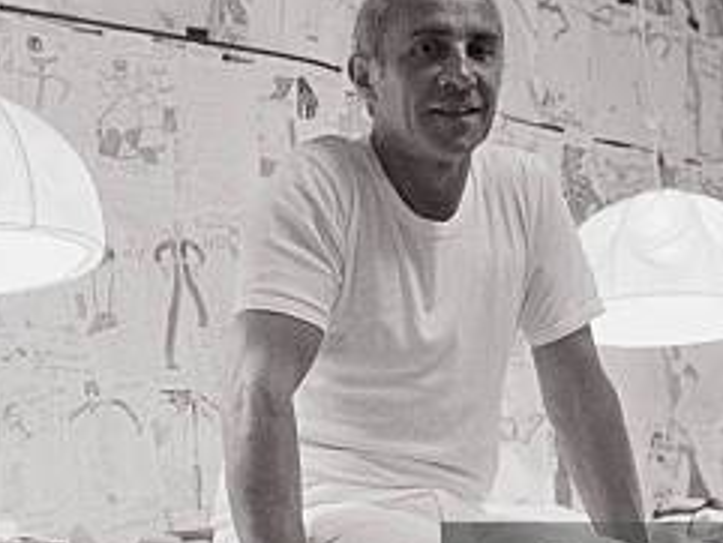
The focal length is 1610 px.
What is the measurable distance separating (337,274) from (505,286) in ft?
0.96

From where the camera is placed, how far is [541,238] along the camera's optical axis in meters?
2.37

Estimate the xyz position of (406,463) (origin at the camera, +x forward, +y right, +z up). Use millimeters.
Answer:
(2123, 60, -255)

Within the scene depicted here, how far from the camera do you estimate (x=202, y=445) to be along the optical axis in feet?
9.71

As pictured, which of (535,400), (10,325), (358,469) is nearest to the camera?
(358,469)

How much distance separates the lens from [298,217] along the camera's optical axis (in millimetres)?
2083

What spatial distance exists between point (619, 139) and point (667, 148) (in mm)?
188

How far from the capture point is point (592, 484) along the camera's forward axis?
240 centimetres

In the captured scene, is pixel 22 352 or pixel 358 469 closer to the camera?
pixel 358 469

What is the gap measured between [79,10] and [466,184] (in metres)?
1.00

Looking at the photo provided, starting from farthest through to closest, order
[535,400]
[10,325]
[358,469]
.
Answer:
[535,400] > [10,325] > [358,469]

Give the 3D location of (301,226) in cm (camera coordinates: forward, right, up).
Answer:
(208, -8, 6)

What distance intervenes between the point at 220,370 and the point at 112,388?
0.80 ft

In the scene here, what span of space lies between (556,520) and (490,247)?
1.39 ft

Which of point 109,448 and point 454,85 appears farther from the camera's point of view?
point 109,448

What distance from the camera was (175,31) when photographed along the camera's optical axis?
122 inches

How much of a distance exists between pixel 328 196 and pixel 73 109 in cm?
94

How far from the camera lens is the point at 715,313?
332 centimetres

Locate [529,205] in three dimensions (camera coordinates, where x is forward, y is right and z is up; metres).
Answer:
(2.37, 0.24, 0.09)

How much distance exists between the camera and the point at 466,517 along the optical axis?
2137 millimetres

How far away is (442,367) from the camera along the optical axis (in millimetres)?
2172

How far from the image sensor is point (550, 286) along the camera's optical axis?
93.8 inches

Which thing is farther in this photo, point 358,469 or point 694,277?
point 694,277
